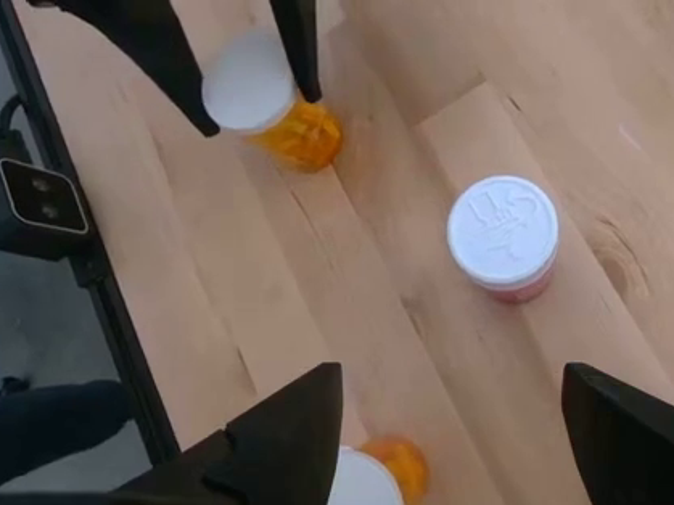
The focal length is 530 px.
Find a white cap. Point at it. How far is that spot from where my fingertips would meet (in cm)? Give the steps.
Where the fingertips would meet: pixel (460, 381), depth: about 10.9 cm
White cap: pixel (504, 225), depth: about 18.1 cm
Ahead = object depth - fingertip depth = 18.1 - 10.9 = 7.2 cm
Right of the fingertips: about 2.2 cm
Down from the fingertips: about -4.1 cm
Straight-line distance = sqrt(ahead^2 + right^2 + down^2) = sqrt(7.2^2 + 2.2^2 + (-4.1)^2) = 8.6 cm
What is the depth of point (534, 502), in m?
0.241
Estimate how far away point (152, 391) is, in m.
0.299
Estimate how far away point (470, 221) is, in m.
0.184
